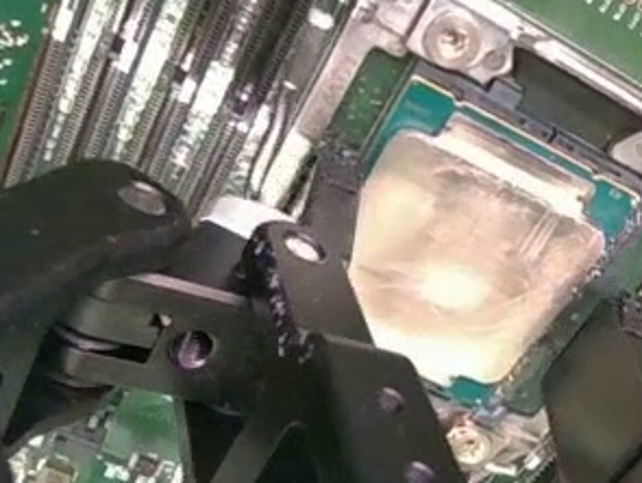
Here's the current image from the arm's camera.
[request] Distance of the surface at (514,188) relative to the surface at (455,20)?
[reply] 2.9 centimeters.
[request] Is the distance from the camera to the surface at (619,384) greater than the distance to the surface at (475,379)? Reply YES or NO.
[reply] NO.
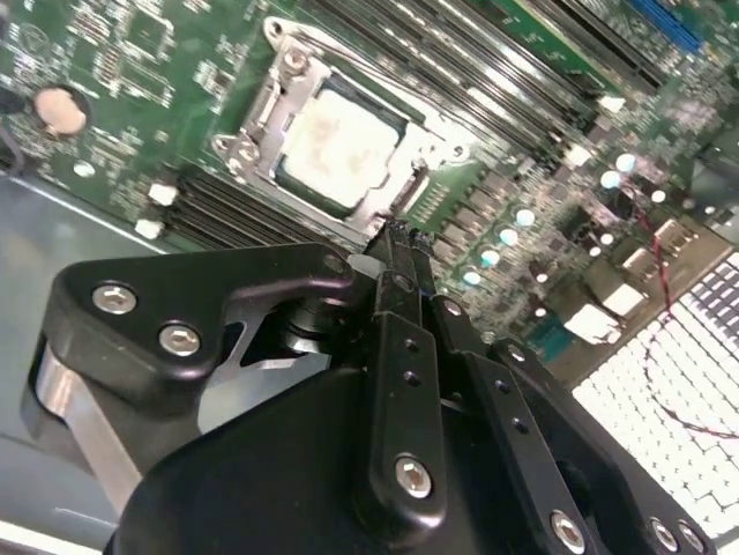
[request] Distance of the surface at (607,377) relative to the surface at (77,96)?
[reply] 27.7 centimeters.
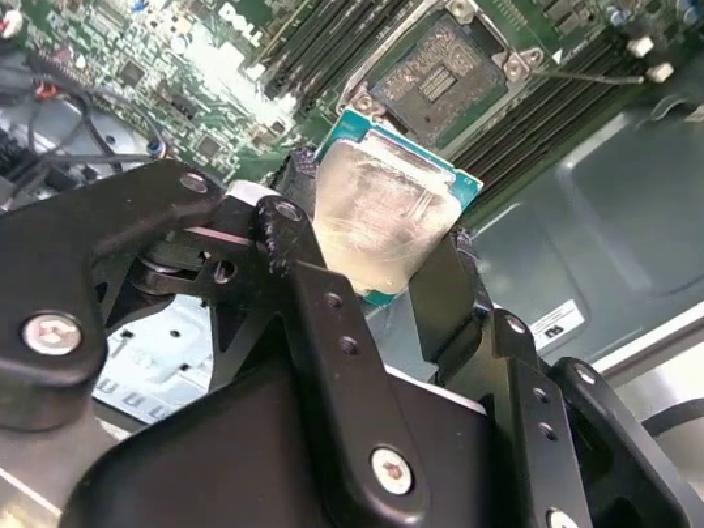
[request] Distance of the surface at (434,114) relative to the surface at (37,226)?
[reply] 25.7 centimeters.
